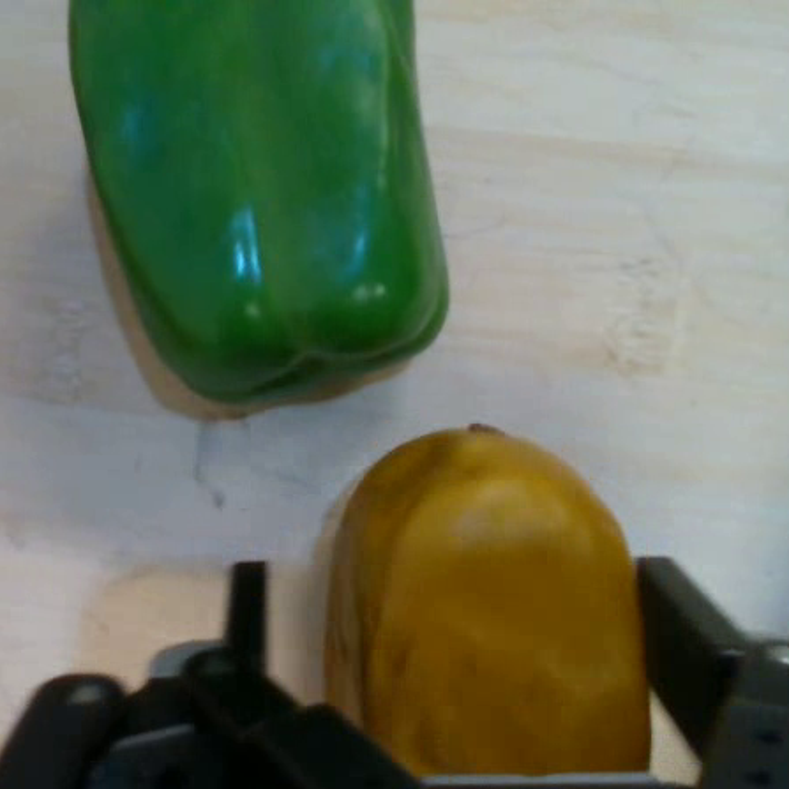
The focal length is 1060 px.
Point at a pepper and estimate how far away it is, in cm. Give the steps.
Position in the image: (260, 186)
Endpoints: (102, 211), (428, 169)
Size in pixels = √((428 − 102)² + (211 − 169)²) = 329 px
True size ≈ 5.5 cm
Distance from the camera = focal length × true size ÷ size in pixels = 1060 × 5.5 ÷ 329 = 17.7 cm
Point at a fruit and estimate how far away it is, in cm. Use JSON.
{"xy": [489, 609], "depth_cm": 16.5}
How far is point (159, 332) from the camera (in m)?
0.191
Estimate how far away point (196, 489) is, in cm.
23.0
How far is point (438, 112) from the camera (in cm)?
23.4
